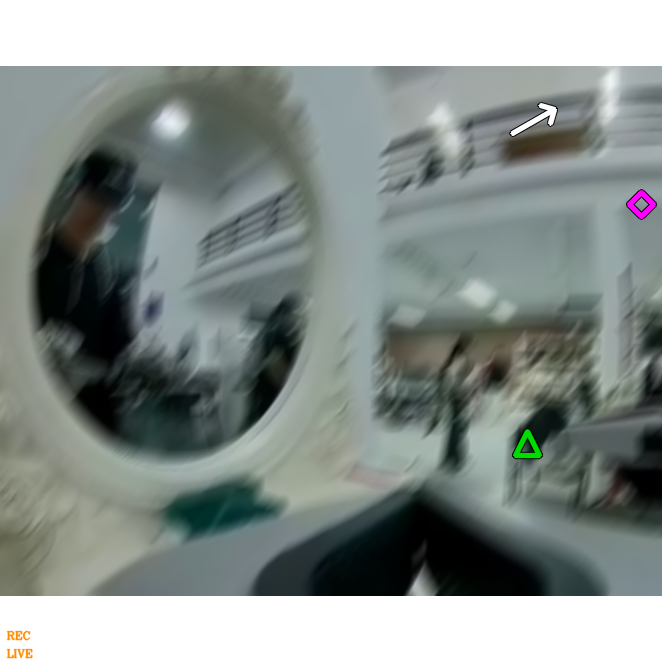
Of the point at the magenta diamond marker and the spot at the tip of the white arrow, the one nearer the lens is the point at the magenta diamond marker.
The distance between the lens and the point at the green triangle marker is one hundred fifty-eight centimetres.
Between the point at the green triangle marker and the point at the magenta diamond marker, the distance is two hundred thirteen centimetres.
